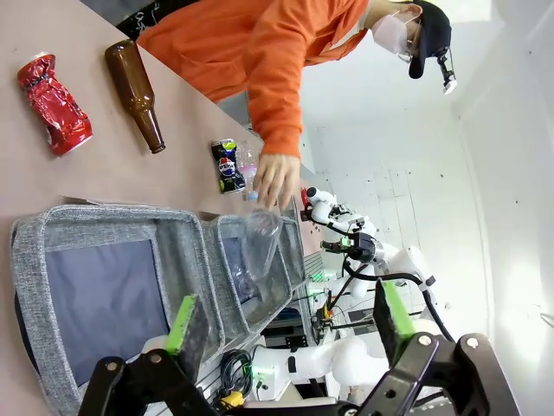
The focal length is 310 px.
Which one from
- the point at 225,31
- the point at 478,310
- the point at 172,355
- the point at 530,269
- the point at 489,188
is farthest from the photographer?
the point at 478,310

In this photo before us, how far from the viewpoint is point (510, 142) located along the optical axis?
2223 millimetres

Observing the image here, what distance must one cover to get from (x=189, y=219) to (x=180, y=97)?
320 millimetres

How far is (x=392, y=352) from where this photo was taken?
0.102 meters

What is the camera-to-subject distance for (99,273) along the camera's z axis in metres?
0.346

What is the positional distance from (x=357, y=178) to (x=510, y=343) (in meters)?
2.727

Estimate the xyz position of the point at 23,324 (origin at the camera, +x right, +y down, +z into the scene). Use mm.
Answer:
(-242, 107, 216)

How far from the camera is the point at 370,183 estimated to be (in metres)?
3.702

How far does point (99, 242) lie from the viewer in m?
0.355

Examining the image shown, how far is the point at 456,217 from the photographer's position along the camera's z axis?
332.8 cm

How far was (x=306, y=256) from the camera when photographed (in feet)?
7.494

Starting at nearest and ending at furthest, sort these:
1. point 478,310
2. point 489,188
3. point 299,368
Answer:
point 299,368 < point 489,188 < point 478,310

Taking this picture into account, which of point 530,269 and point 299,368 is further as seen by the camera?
point 530,269

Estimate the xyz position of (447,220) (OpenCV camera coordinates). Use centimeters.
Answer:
(202.7, 9.4, 336.8)

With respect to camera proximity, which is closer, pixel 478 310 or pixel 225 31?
pixel 225 31

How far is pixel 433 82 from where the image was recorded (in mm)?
2736

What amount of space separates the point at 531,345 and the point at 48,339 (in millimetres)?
3409

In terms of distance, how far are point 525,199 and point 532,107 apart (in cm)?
84.6

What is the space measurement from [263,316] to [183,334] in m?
0.572

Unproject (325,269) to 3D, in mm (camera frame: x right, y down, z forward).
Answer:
(476, 567, 3052)

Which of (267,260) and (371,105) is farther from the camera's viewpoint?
(371,105)

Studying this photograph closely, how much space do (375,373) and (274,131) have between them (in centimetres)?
77.9

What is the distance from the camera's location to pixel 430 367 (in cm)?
8.4
